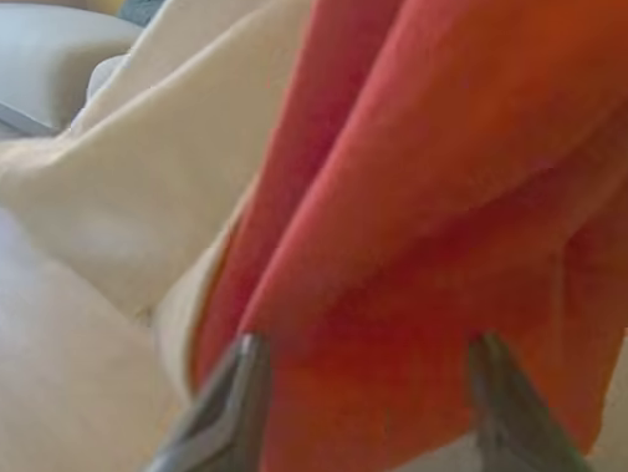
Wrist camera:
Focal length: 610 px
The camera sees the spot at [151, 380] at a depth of 992 millimetres.
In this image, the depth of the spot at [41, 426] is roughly 884 millimetres.
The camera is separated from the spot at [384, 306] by 119 millimetres.
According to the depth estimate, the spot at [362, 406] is 128 millimetres from the camera.
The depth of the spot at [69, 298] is 1212 millimetres.
